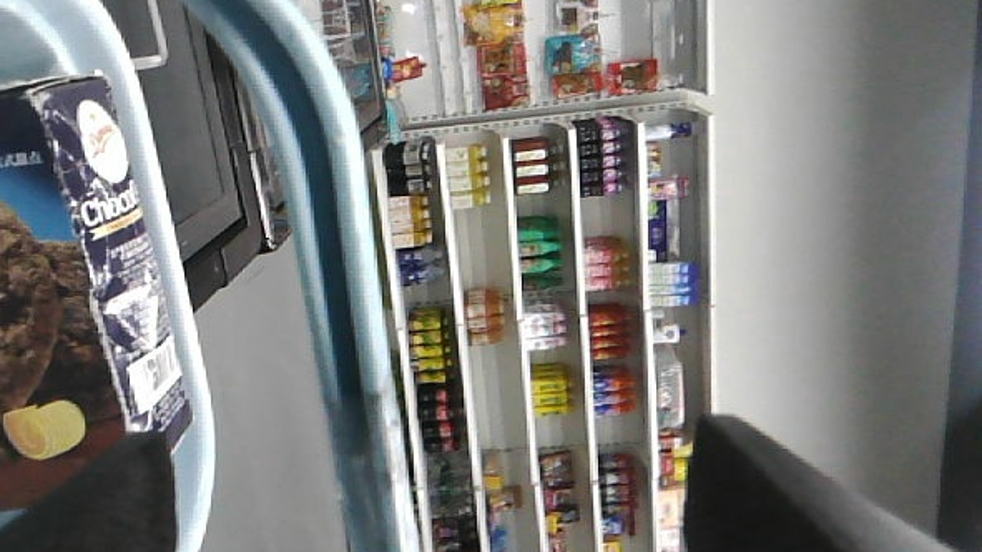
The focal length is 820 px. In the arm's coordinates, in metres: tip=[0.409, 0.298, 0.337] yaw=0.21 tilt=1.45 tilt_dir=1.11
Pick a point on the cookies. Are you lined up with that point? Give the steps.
Cookies: pixel (35, 291)
Spot straight below the gripper: (385, 476)
Offset right in the image: about 0.063 m, after correcting for the viewing angle (in raw pixels, the point is left of the landing spot)
Offset up in the image: about 0.075 m
Image right, in the arm's axes = (cos(yaw), sin(yaw)) = (cos(0.21), sin(0.21)) = (0.978, 0.208)
Image up, in the arm's axes = (-sin(yaw), cos(yaw)) = (-0.208, 0.978)
Move = offset right * image right + offset up * image up = 0.063 * (0.978, 0.208) + 0.075 * (-0.208, 0.978) = (0.046, 0.086) m
Target = tip + move = (0.409, 0.298) + (0.046, 0.086) = (0.455, 0.384) m
Distance to move = sqrt(0.046^2 + 0.086^2) = 0.098 m
Lined up (within 0.02 m)? 0.098 >= 0.02, so no
